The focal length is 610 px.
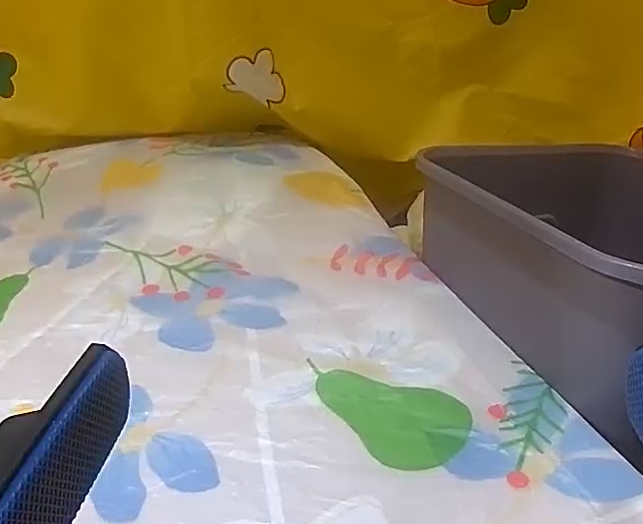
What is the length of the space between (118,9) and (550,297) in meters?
0.440

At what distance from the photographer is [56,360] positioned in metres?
0.329

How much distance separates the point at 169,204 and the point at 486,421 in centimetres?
32.0

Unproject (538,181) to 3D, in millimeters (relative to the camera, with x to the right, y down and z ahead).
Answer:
(174, -63, 461)

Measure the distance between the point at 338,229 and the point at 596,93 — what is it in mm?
374

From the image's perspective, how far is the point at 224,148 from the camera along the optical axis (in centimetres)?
57.8

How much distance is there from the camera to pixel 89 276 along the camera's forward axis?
41.2 centimetres

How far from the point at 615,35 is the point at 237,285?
1.581 ft

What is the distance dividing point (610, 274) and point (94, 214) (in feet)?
1.335

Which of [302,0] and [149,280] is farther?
[302,0]

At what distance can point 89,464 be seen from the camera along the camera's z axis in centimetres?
9.6

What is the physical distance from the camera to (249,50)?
1.733 feet

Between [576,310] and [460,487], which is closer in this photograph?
[460,487]

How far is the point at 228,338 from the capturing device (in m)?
0.352

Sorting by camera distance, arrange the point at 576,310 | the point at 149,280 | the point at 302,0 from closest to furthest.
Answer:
the point at 576,310 < the point at 149,280 < the point at 302,0

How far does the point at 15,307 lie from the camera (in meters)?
0.379

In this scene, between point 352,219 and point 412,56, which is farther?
point 412,56

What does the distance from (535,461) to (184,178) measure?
38.3 centimetres

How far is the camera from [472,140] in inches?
26.02

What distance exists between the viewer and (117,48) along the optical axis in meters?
0.524

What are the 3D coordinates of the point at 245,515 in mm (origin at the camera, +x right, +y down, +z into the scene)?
(-33, 107, 239)

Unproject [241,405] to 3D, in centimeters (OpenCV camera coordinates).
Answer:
(-4.1, 7.3, 30.2)

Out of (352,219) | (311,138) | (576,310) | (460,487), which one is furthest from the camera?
(311,138)
